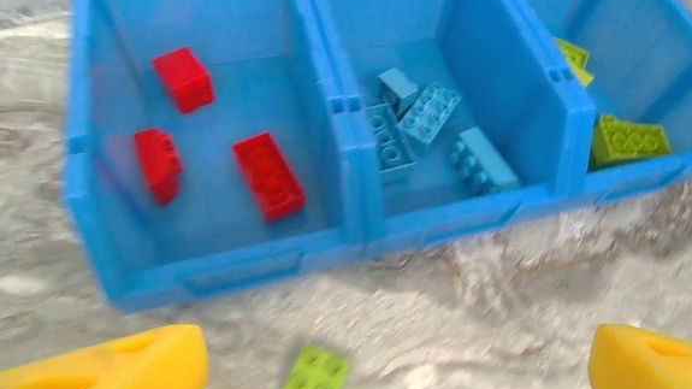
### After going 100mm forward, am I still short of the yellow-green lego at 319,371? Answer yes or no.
yes

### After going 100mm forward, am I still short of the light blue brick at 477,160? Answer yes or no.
yes

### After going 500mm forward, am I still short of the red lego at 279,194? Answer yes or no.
no

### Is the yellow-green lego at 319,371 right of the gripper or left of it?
Left, as far as I can tell.

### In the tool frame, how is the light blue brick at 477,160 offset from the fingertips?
You'd move 0.064m right, 0.081m down and 0.275m forward.

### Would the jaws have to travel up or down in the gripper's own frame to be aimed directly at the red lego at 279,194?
Go down.

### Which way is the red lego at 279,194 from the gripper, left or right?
For the red lego at 279,194, it's left.

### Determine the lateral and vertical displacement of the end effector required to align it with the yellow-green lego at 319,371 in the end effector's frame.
Move 0.047m left and 0.163m down.

